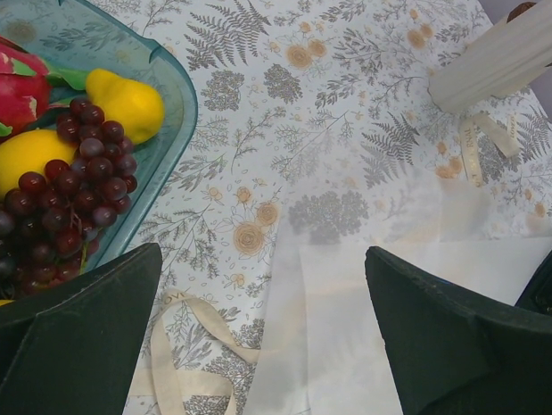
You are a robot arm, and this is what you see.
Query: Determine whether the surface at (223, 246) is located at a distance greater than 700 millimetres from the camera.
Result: no
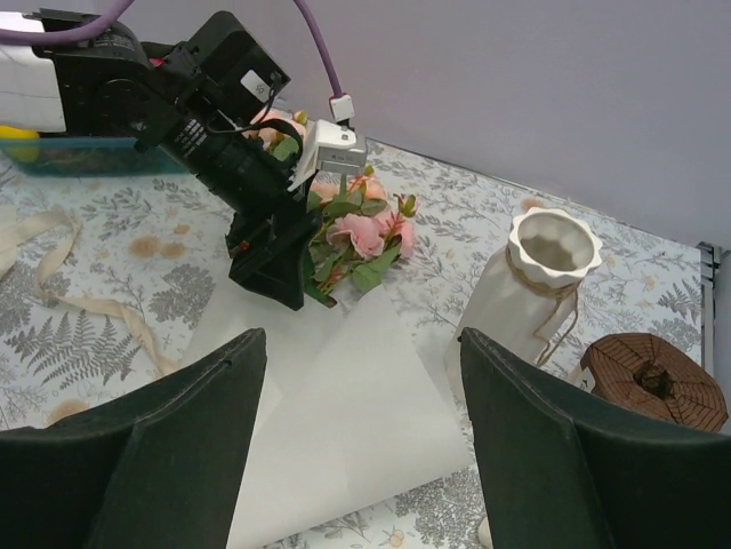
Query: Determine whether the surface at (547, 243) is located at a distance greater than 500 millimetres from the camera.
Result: no
